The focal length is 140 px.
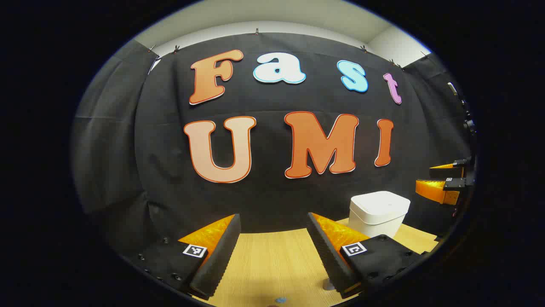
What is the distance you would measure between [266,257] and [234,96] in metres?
0.72

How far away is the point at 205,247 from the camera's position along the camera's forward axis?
2.58 inches

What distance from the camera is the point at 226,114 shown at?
1.595ft

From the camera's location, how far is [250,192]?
511mm

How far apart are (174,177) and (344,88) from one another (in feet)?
2.92

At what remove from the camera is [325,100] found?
502mm

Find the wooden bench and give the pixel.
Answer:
[272,260]

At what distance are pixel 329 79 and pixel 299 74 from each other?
143mm

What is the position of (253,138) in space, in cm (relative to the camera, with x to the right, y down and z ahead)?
(-7.1, -7.5, 49.6)

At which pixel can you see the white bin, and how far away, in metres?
[378, 213], 0.272 metres

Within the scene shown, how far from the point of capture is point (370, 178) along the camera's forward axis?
0.52m

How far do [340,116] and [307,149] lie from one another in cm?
22.6

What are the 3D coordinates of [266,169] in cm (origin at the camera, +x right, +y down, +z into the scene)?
(-2.0, 5.8, 50.8)

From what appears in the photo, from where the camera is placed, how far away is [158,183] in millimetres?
417

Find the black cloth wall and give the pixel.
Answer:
(127, 170)

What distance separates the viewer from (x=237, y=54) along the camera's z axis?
45.7cm

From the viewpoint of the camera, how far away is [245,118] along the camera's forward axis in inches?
19.20
